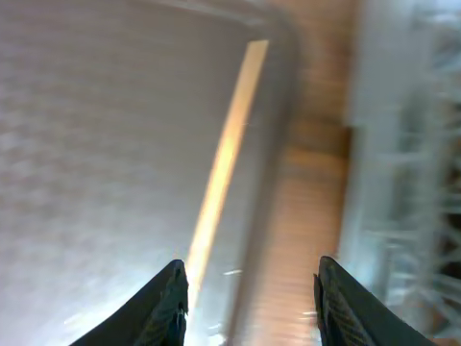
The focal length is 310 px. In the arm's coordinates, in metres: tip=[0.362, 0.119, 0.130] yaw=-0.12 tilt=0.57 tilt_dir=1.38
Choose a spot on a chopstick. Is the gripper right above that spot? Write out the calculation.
Chopstick: pixel (224, 173)
Spot straight below the gripper: (238, 245)
Error right in the image ~ -0.011 m
Error up in the image ~ 0.053 m
Image right, in the arm's axes = (cos(yaw), sin(yaw)) = (cos(-0.12), sin(-0.12)) = (0.993, -0.120)
Image up, in the arm's axes = (-sin(yaw), cos(yaw)) = (0.120, 0.993)
Move = error right * image right + error up * image up = -0.011 * (0.993, -0.120) + 0.053 * (0.120, 0.993) = (-0.005, 0.054) m
New position = tip + move = (0.362, 0.119) + (-0.005, 0.054) = (0.357, 0.173) m
Distance to move = sqrt((-0.005)**2 + 0.054**2) = 0.054 m
Lined up (within 0.02 m)? 0.054 >= 0.02, so no
